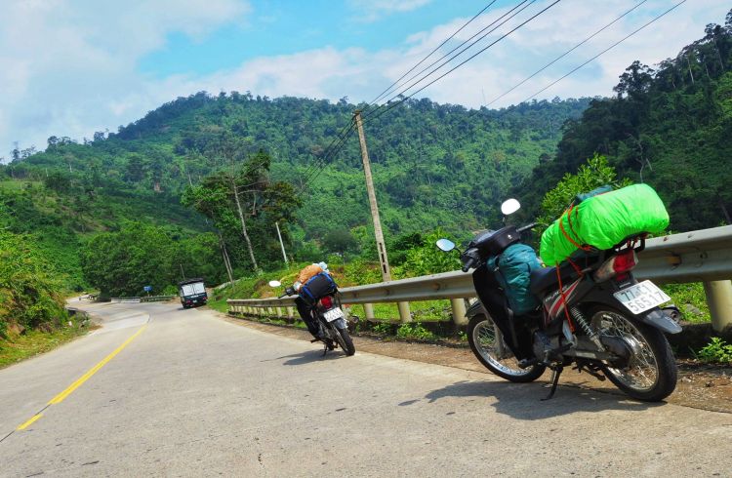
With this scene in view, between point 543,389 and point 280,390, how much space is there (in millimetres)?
3156

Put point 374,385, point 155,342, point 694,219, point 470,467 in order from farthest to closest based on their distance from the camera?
point 694,219, point 155,342, point 374,385, point 470,467

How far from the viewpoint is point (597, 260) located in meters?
4.21

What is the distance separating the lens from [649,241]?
5027 millimetres

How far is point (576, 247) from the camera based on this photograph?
4.24 meters

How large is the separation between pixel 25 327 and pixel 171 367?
22054 mm

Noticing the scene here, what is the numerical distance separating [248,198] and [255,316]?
1812 inches

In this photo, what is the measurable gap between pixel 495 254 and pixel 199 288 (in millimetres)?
56095

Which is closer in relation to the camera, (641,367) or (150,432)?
(641,367)

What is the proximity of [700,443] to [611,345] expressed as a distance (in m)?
0.98

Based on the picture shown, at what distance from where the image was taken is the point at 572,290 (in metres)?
4.38

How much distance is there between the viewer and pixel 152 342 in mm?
19125

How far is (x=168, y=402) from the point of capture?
7.21 m

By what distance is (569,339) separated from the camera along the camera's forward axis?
4.48 m

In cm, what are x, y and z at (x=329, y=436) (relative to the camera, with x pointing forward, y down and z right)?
(464, 151, -28)

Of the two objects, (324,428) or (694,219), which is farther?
(694,219)

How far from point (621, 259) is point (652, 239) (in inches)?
47.9

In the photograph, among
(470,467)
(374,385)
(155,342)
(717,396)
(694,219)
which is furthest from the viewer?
(694,219)

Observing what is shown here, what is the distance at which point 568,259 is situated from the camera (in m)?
4.37

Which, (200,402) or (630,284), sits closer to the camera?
(630,284)

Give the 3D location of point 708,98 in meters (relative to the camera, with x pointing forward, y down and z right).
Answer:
(76.38, -17.67, 42.86)

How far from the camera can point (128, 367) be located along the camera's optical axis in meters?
12.3

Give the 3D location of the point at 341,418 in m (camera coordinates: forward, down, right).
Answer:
(5.20, 1.53, -0.21)
